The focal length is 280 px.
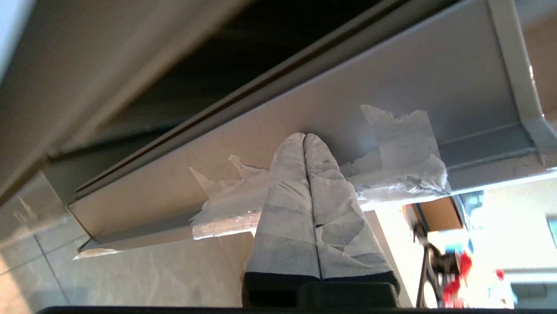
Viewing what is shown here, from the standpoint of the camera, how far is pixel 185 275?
120.2 centimetres

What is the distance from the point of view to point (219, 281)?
1.313 meters

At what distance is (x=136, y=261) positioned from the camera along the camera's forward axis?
1.071m

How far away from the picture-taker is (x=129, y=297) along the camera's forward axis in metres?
1.015

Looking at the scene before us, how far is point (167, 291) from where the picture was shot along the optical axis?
3.692 feet
